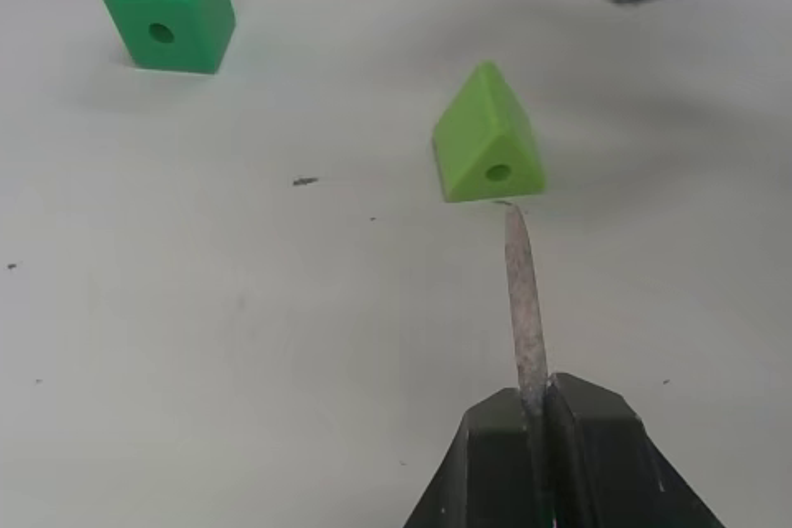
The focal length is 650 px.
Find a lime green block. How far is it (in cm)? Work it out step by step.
Location: (487, 157)
Edge pixels: (470, 75), (496, 196)
Span in the image = sqrt((496 - 470)**2 + (196 - 75)**2) = 124 px
Real span ~ 3.7 cm
Distance from the camera = focal length * real span / span in the image = 650 * 3.7 / 124 = 19.4 cm
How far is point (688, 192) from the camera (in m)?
0.21
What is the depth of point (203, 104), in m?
0.22
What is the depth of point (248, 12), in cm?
23.8
